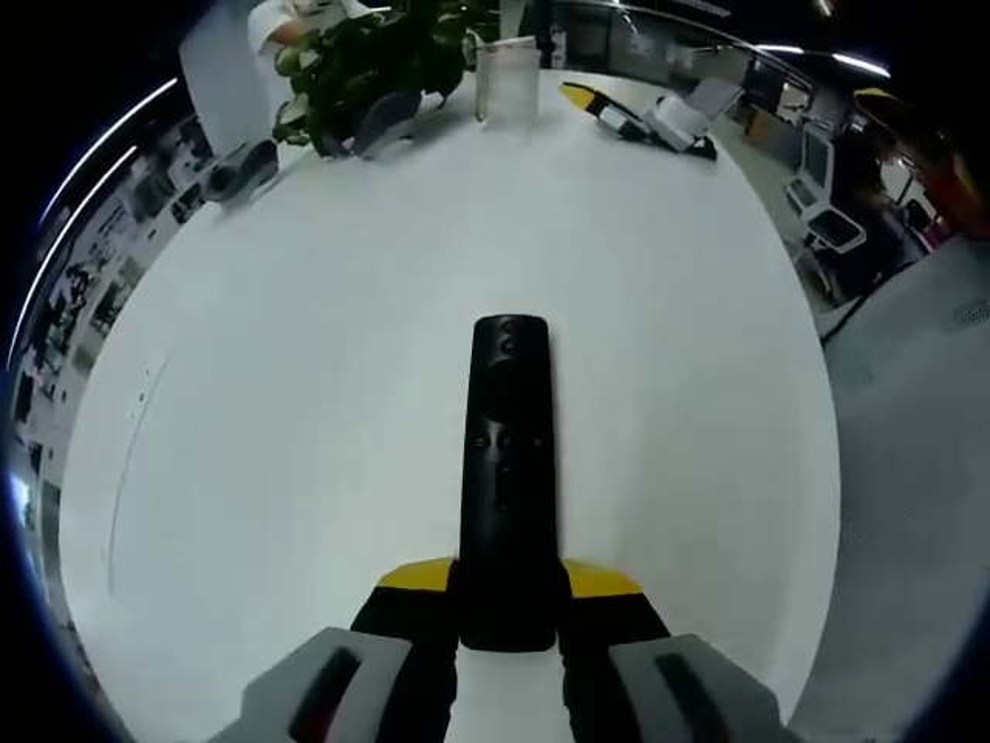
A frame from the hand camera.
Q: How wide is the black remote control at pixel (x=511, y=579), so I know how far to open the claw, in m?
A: 0.034
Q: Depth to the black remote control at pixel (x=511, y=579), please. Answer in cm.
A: 9.7
